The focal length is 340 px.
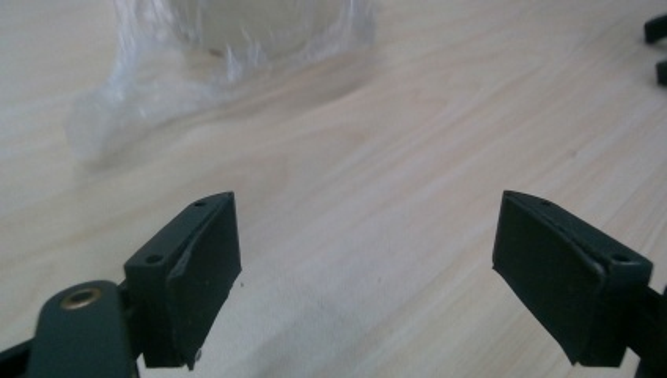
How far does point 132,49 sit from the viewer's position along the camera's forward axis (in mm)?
256

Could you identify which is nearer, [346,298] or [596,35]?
[346,298]

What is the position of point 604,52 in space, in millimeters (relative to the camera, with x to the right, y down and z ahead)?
(261, -131, 326)

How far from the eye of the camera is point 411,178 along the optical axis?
209 millimetres

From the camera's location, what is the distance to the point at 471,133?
0.786 feet

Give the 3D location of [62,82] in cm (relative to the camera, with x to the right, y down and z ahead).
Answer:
(-18.5, -7.3, 23.1)

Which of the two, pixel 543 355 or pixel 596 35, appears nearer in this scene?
pixel 543 355

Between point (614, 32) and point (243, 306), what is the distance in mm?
443

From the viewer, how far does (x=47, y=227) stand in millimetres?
169

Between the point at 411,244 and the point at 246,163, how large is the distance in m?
0.106

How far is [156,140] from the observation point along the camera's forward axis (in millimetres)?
208

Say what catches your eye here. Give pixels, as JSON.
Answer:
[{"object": "clear plastic bag", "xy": [156, 87]}]

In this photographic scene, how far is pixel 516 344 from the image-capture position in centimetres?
15.6

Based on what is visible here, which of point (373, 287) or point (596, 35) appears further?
point (596, 35)

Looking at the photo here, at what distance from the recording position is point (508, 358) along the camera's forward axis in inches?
6.00

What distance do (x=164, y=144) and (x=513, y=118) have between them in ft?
0.798

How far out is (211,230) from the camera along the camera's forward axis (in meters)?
0.079

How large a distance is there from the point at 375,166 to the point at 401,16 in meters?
0.194
